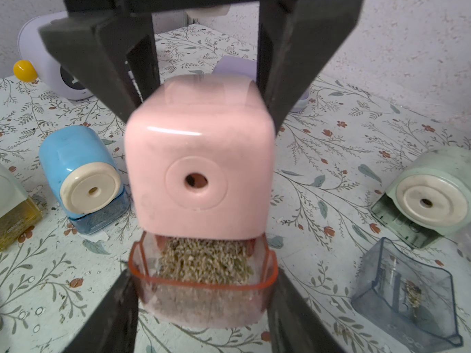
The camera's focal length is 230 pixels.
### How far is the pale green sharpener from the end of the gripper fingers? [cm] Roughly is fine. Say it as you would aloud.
twenty-three centimetres

